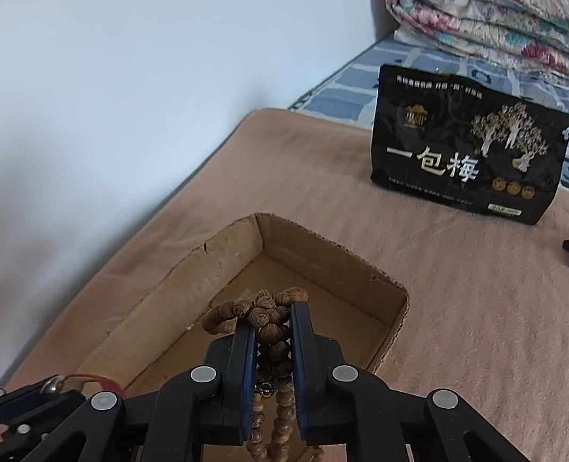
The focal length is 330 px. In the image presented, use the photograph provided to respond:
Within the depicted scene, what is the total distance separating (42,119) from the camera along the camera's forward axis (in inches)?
9.80

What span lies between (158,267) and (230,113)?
27.6 cm

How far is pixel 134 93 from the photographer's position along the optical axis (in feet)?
1.101

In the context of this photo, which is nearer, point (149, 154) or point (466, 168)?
point (466, 168)

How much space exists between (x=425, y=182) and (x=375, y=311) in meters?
0.176

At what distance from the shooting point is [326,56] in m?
0.677

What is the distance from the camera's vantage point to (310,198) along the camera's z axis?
0.398 m

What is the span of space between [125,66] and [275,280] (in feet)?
0.968

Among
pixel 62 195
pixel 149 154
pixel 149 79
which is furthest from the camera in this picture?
pixel 149 154

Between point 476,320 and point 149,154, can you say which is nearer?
point 476,320

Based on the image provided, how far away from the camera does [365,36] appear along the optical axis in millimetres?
825

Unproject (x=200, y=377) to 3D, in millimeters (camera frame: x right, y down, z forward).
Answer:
(-21, 37, 75)

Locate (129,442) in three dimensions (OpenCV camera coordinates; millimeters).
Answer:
(-37, 51, 60)

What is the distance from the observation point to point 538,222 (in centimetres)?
32.7

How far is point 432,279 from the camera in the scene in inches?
11.86

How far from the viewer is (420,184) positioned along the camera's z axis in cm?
36.2

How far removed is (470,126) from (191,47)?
1.190ft

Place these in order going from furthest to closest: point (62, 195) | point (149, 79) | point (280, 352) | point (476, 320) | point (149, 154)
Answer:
point (149, 154), point (149, 79), point (62, 195), point (476, 320), point (280, 352)

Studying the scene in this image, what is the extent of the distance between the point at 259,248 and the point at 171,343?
129 mm

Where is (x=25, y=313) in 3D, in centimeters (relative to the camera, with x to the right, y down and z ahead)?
(-30.8, 10.1, 28.8)

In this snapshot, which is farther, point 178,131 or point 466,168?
point 178,131

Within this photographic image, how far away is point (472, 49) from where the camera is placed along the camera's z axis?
0.735 meters

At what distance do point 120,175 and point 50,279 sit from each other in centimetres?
15.6
